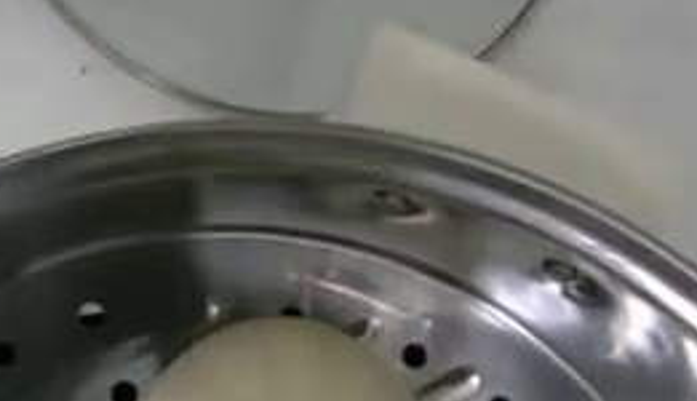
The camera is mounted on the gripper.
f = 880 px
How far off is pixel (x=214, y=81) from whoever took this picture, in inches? Approx. 15.8 in
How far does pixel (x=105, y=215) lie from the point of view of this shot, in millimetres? Approx. 242 mm
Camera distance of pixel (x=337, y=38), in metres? Approx. 0.421 m
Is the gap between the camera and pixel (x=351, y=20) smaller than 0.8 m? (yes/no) Yes
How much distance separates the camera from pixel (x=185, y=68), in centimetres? Approx. 39.9 cm
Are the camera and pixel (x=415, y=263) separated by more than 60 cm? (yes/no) No
